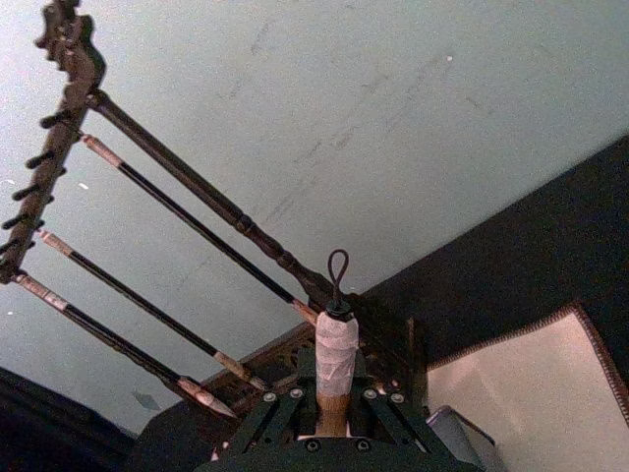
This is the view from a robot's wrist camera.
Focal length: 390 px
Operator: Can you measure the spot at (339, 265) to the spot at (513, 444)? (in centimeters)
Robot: Just about 28.6 cm.
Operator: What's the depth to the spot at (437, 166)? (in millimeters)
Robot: Its depth is about 386 mm.
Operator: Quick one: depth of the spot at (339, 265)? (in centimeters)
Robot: It's roughly 49.1 cm from the lens.
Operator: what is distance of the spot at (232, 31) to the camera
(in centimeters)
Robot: I'd say 34.8 cm.
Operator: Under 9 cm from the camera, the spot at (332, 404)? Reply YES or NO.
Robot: NO
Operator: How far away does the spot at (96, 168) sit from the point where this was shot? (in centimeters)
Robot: 47.9 cm.
